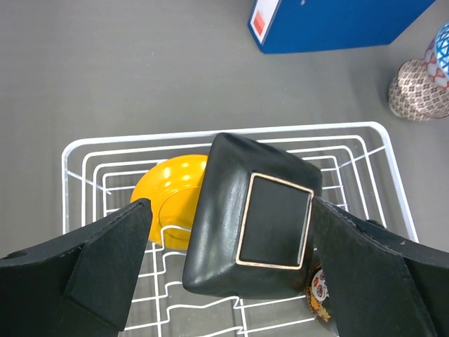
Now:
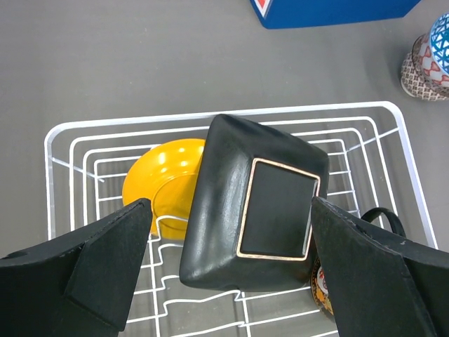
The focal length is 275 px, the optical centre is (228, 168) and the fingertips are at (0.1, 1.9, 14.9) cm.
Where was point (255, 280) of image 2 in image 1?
[253, 287]
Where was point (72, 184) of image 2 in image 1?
[84, 195]
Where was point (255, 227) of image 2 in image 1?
[253, 237]
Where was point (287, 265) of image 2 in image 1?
[283, 274]
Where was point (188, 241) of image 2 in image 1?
[191, 249]
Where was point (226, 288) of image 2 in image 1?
[225, 295]
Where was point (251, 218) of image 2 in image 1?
[250, 228]
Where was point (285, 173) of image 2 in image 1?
[280, 187]
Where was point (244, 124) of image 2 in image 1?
[243, 142]
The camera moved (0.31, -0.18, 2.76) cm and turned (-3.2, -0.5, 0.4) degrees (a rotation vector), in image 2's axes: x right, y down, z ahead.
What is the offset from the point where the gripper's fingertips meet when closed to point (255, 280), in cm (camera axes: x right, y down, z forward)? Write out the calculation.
Same point in image 1: (253, 287)
Lens distortion: small
With the camera's turn undone = (253, 287) rotated by (3.2, 0.5, -0.4) degrees = (256, 269)
Disparity in y = 269 - 280 = -11 px
Pixels from centre = 269 - 168 = 101 px
Depth = (focal length * move down - pixels from centre * move ahead) / disparity = (275 * (-0.18) - 101 * 2.76) / (-11) = (-49.5 - 278.76) / (-11) = -328.26 / (-11) = 29.8 cm
Right of the camera = (x - centre x) * depth / focal length = (255 - 228) * 29.8 / 275 = 2.9 cm
Down from the camera = (y - centre y) * depth / focal length = (280 - 168) * 29.8 / 275 = 12.1 cm
From the fingertips = (right, down, depth) - fingertips = (2.9, 12.1, 29.8) - (0.1, 1.9, 14.9) = (2.8, 10.2, 14.9) cm
If I closed now, would that point be between the fingertips? no
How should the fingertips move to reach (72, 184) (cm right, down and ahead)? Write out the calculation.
Same point in image 1: (84, 195)
Lens distortion: small
With the camera's turn undone = (84, 195) rotated by (3.2, 0.5, -0.4) degrees = (88, 180)
Disparity in x = 88 - 72 = 16 px
Pixels from centre = 88 - 228 = -140 px
Depth = (focal length * move right - pixels from centre * move ahead) / disparity = (275 * 0.31 - (-140) * 2.76) / 16 = (85.25 - (-386.4)) / 16 = 471.65 / 16 = 29.5 cm
Right of the camera = (x - centre x) * depth / focal length = (72 - 228) * 29.5 / 275 = -16.7 cm
Down from the camera = (y - centre y) * depth / focal length = (184 - 168) * 29.5 / 275 = 1.7 cm
From the fingertips = (right, down, depth) - fingertips = (-16.7, 1.7, 29.5) - (0.1, 1.9, 14.9) = (-16.8, -0.2, 14.6) cm
If I closed now, would that point be between the fingertips? no
